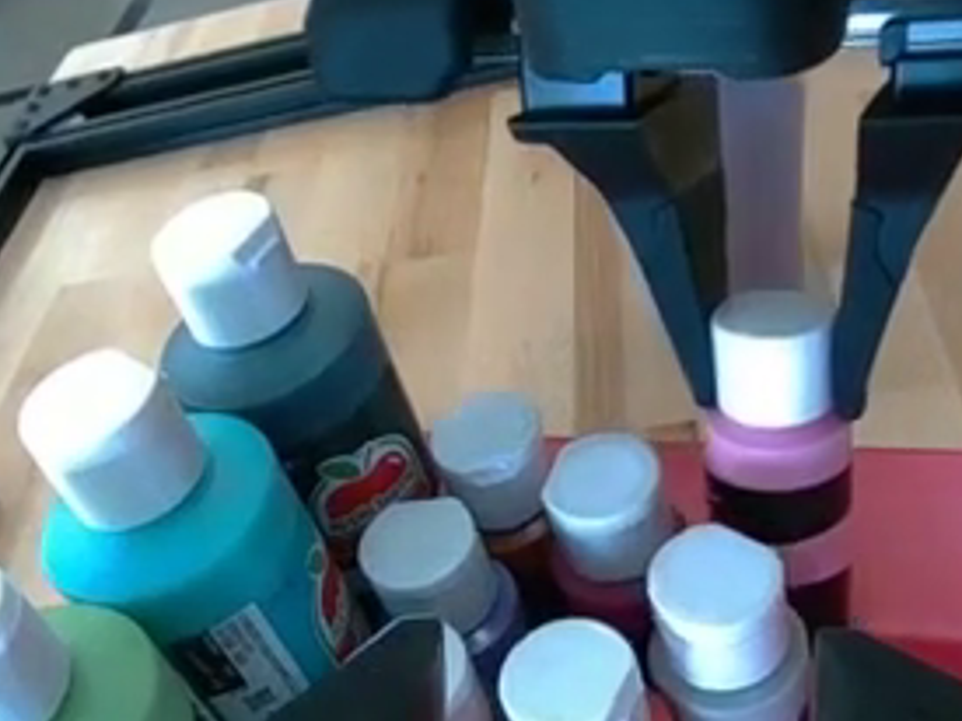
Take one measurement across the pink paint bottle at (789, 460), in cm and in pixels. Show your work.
Physical size ≈ 3.2 cm
Edge pixels: (704, 460), (851, 460)
Size in the image = 851 - 704 = 147 px
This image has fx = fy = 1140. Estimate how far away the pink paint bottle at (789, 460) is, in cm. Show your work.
Distance from the camera = focal length * physical size / size in the image = 1140 * 3.2 / 147 = 24.8 cm
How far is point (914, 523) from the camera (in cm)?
28.9
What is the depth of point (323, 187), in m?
0.572
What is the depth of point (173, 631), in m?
0.213
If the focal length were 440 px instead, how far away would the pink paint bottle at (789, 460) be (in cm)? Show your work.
Distance from the camera = focal length * physical size / size in the image = 440 * 3.2 / 147 = 9.6 cm
